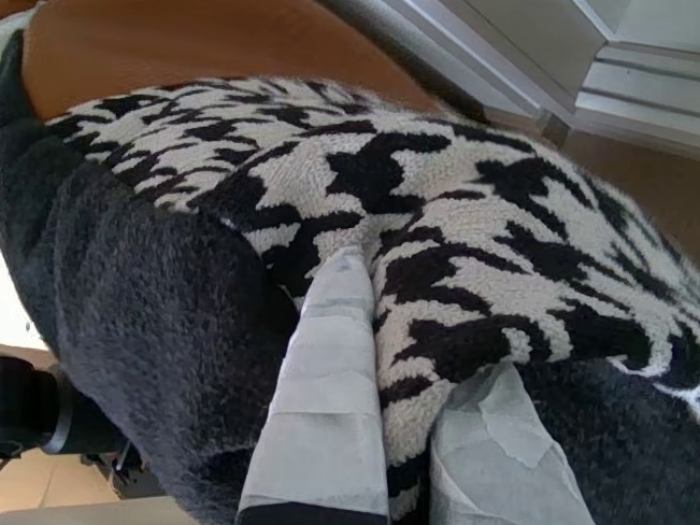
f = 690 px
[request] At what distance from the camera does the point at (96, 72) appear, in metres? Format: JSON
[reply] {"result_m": 0.269}
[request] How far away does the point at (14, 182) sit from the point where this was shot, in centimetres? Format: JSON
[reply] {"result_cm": 23.0}
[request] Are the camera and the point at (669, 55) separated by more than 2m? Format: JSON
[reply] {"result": false}
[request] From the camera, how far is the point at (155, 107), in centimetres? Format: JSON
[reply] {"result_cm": 23.6}
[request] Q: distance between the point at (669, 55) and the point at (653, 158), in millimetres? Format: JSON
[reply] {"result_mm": 130}
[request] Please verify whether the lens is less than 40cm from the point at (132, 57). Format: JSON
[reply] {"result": true}
